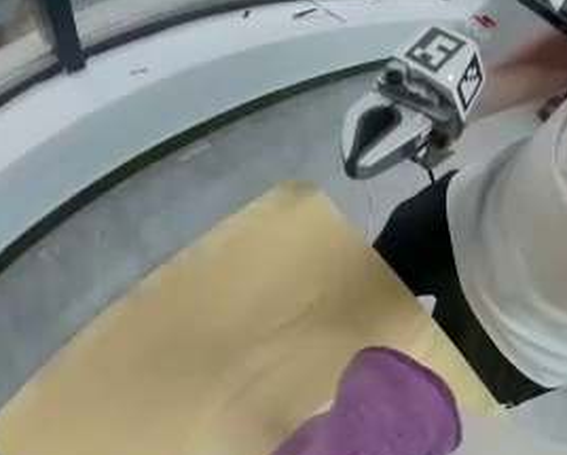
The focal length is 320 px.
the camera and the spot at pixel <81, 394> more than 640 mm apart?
No.
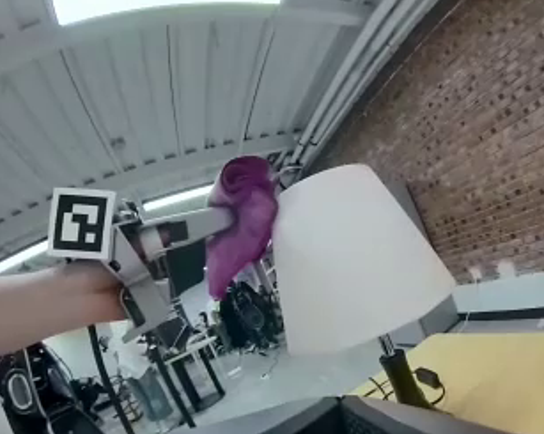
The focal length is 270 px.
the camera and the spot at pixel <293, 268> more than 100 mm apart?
Yes.
